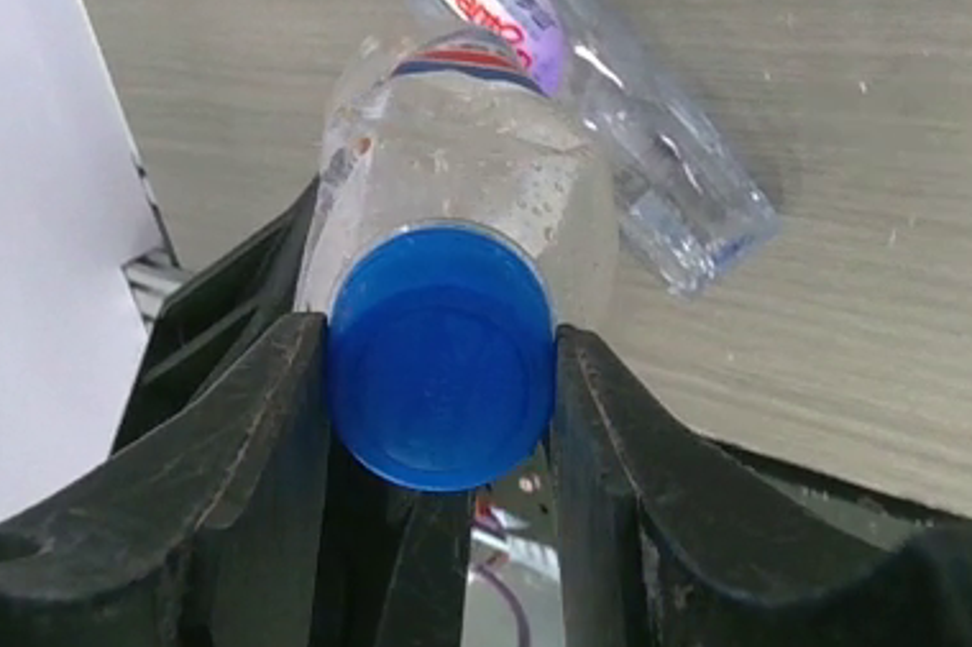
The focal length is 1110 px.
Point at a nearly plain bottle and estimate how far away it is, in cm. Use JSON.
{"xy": [699, 218], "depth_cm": 40.2}
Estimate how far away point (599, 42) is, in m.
0.42
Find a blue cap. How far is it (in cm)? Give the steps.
Pixel: (443, 315)
Endpoints: (439, 226), (439, 489)
Span in the image = 489 - 226 = 263 px
Physical span ≈ 3.3 cm
Depth = focal length · physical span / span in the image = 1110 · 3.3 / 263 = 13.9 cm
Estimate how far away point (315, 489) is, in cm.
13.2
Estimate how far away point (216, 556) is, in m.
0.08
